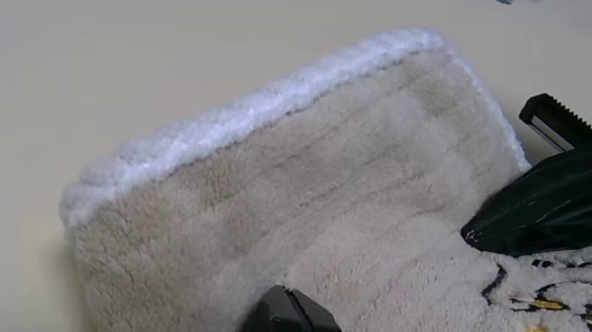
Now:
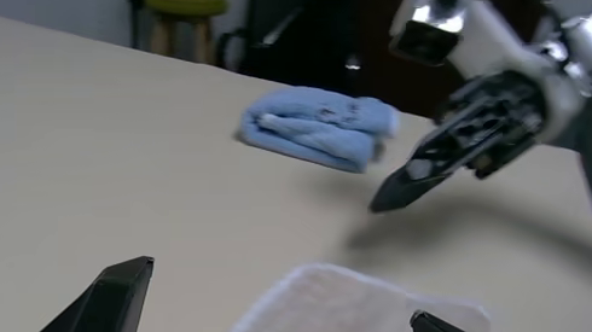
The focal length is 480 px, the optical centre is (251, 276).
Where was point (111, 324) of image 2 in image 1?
on the gripper
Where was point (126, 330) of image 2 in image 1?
on the gripper
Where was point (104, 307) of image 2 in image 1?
on the gripper
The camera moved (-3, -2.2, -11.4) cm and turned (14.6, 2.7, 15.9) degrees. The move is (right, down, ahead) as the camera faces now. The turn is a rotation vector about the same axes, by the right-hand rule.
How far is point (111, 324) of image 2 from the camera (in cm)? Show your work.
In image 1: it moves with the camera, so can't triangulate
Depth ≈ 8.5 cm
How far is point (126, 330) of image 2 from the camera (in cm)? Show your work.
In image 1: it moves with the camera, so can't triangulate
Depth ≈ 9.2 cm
